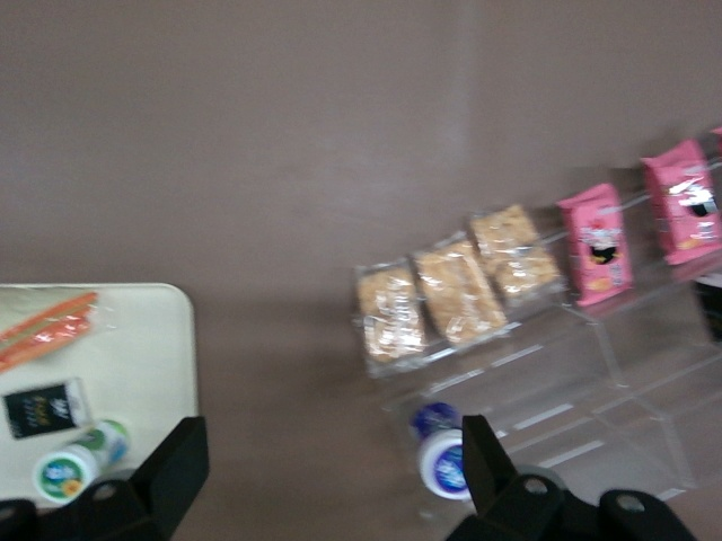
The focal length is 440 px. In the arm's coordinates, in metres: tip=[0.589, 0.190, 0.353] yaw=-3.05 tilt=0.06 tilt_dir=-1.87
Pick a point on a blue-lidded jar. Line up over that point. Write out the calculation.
Blue-lidded jar: at (446, 458)
Going straight down, the gripper lands at: (352, 293)
Gap right in the image ≈ 0.077 m
Gap up in the image ≈ -0.117 m
Image right, in the arm's axes = (cos(yaw), sin(yaw)) = (cos(-3.05), sin(-3.05)) = (-0.996, -0.091)
Image up, in the arm's axes = (-sin(yaw), cos(yaw)) = (0.091, -0.996)
Move = gap right × image right + gap up × image up = 0.077 × (-0.996, -0.091) + (-0.117) × (0.091, -0.996) = (-0.087, 0.110) m
Goal = tip + move = (0.589, 0.190) + (-0.087, 0.110) = (0.502, 0.300) m
Length of the move = √((-0.087)² + 0.110²) = 0.140 m
Lined up to begin with (within 0.02 m)? 0.140 ≥ 0.02, so no
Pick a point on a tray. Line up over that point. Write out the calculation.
Tray: at (135, 338)
Going straight down, the gripper lands at: (352, 293)
Gap right in the image ≈ -0.258 m
Gap up in the image ≈ -0.049 m
Image right, in the arm's axes = (cos(yaw), sin(yaw)) = (cos(-3.05), sin(-3.05)) = (-0.996, -0.091)
Image up, in the arm's axes = (-sin(yaw), cos(yaw)) = (0.091, -0.996)
Move = gap right × image right + gap up × image up = -0.258 × (-0.996, -0.091) + (-0.049) × (0.091, -0.996) = (0.253, 0.072) m
Goal = tip + move = (0.589, 0.190) + (0.253, 0.072) = (0.842, 0.262) m
Length of the move = √(0.253² + 0.072²) = 0.263 m
Lined up to begin with (within 0.02 m)? 0.263 ≥ 0.02, so no
